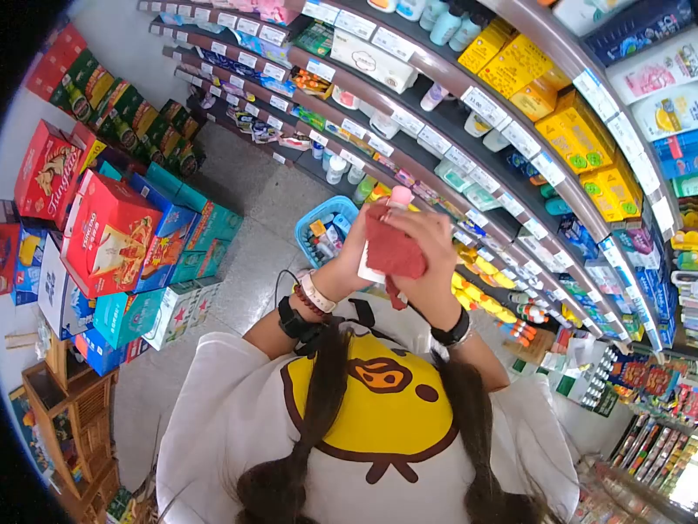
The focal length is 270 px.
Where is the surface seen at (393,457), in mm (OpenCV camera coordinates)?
(29, 153, 168)

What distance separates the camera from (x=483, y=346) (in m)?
0.368

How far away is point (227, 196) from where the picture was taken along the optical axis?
4.603 feet

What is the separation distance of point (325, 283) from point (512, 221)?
75.4 cm

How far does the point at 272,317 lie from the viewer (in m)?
0.371

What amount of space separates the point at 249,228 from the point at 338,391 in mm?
1359

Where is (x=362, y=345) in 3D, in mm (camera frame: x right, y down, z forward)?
(16, 111, 347)

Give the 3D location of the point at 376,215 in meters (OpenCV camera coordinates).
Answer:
(0.030, -0.052, 0.299)

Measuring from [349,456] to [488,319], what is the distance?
5.860 ft

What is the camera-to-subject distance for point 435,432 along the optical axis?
19.7cm

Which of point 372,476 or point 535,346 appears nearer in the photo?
point 372,476

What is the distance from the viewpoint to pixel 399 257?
27.0 centimetres

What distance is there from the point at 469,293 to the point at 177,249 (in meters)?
1.481

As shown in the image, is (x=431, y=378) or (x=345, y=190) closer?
(x=431, y=378)

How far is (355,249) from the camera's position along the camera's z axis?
1.091 ft

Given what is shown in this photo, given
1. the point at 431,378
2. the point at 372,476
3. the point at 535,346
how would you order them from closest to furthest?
the point at 372,476, the point at 431,378, the point at 535,346

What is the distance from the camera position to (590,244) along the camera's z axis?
57.2 centimetres

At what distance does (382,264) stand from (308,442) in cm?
18.4

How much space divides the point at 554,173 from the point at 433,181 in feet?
1.455

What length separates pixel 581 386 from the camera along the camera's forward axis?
0.987 metres

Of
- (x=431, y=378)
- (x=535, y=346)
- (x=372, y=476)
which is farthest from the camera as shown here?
(x=535, y=346)

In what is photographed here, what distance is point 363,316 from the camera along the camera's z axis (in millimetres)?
504
